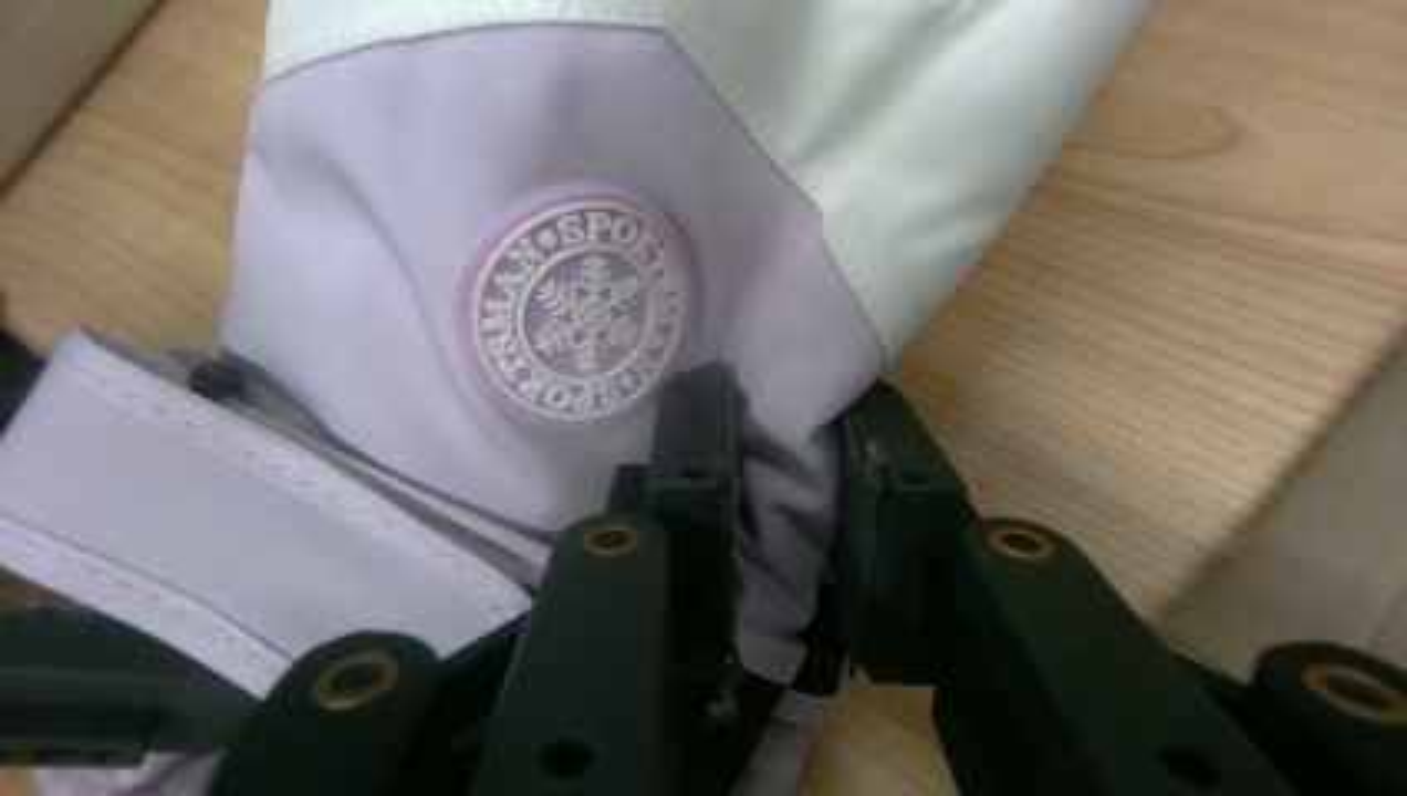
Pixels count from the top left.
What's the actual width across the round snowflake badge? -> Looks like 27 millimetres.
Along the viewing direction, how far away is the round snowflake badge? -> Approximately 86 millimetres.
